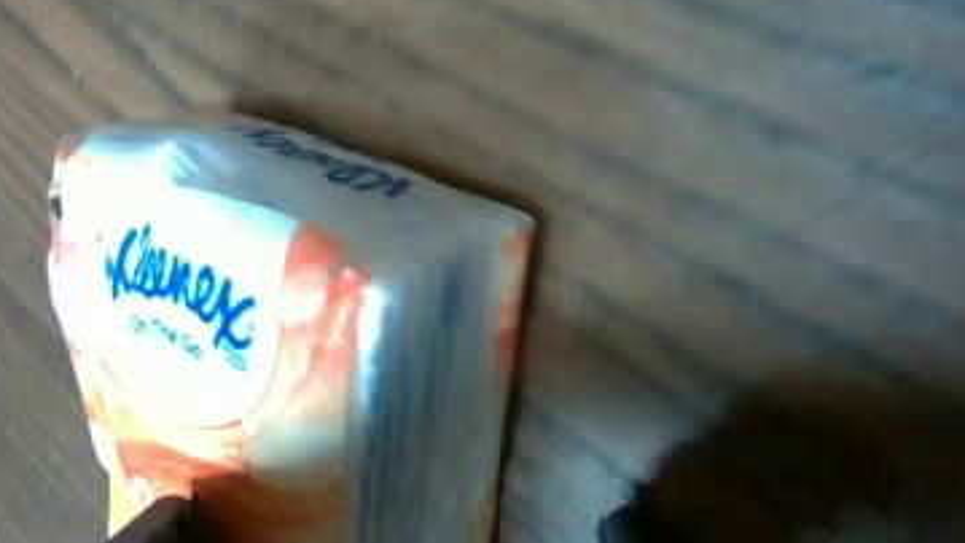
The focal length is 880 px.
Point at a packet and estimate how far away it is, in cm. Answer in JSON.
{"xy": [286, 283], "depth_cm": 8.0}
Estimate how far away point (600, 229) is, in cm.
8.9
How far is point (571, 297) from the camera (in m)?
0.093
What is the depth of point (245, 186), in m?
0.089
